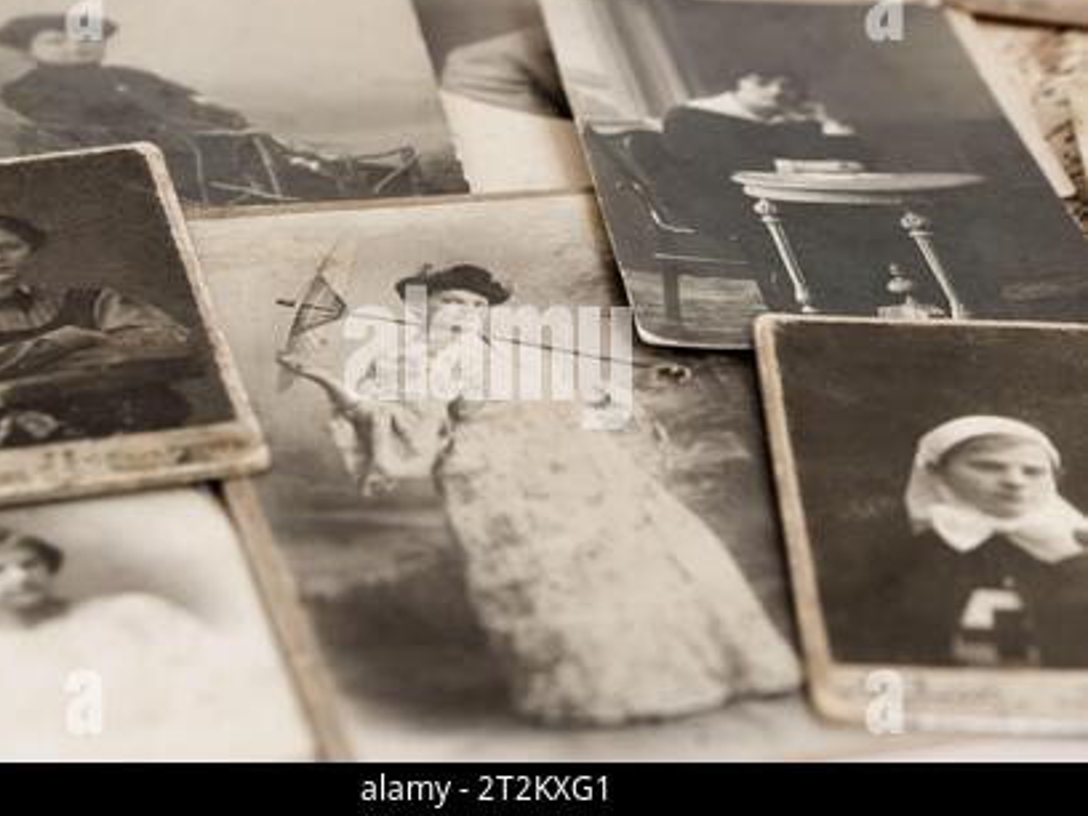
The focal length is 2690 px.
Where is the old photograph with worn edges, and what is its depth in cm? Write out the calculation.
Location: (508, 505)
Endpoints: (236, 217), (748, 756)
Apparent size = sqrt((748 - 236)^2 + (756 - 217)^2) = 743 px
Physical size ≈ 13.0 cm
Depth = focal length * physical size / apparent size = 2690 * 13.0 / 743 = 47.1 cm
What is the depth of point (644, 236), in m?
0.527
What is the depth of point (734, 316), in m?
0.509
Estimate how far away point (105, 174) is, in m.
0.523
